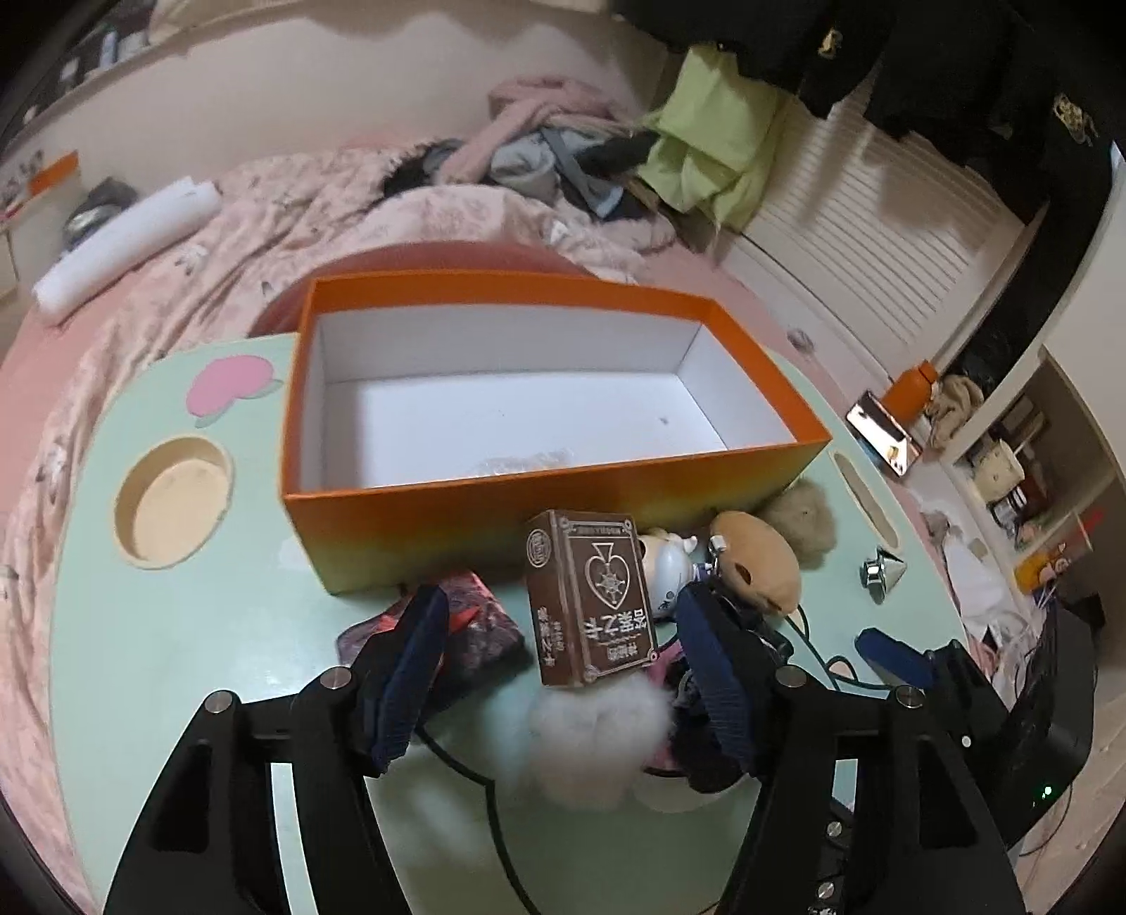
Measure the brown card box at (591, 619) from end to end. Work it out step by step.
Actual span: about 5.6 cm
Endpoints: (576, 511), (601, 682)
Apparent span = sqrt((601 - 576)^2 + (682 - 511)^2) = 173 px
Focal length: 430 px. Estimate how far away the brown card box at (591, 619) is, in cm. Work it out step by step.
Distance = focal length * actual span / apparent span = 430 * 5.6 / 173 = 13.9 cm
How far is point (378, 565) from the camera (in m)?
0.142
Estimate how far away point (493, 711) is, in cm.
14.2
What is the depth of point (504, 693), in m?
0.147
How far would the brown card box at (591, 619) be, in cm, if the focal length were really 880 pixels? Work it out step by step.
Distance = focal length * actual span / apparent span = 880 * 5.6 / 173 = 28.5 cm
